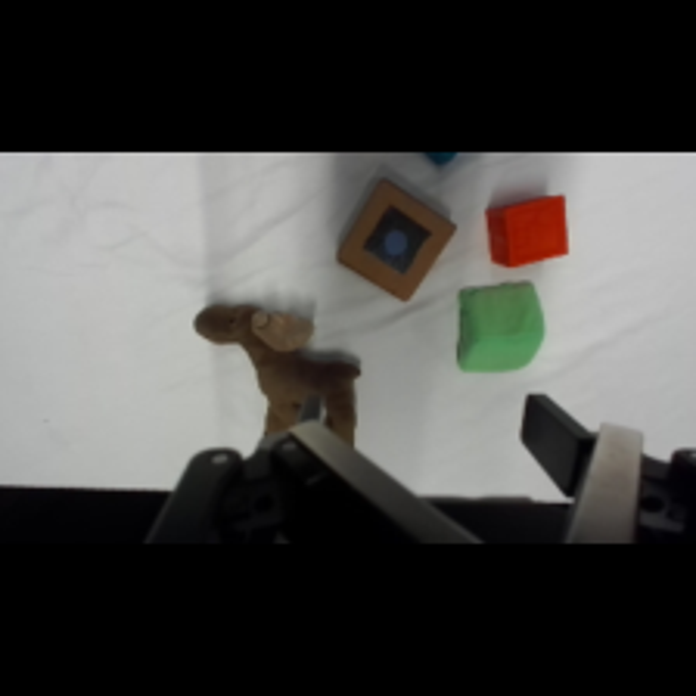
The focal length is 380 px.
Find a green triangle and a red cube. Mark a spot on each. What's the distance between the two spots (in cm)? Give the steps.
Green triangle: at (498, 327), depth ≈ 40.2 cm
Red cube: at (529, 231), depth ≈ 35.8 cm
Difference in the image plane ≈ 9.0 cm
Depth difference = 40.2 − 35.8 = 4.4 cm
Total distance = √(difference in the image plane² + depth difference²) = √(9.0² + 4.4²) = 10.0 cm
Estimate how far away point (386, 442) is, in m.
0.494
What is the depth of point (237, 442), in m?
0.497
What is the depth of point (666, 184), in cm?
39.2
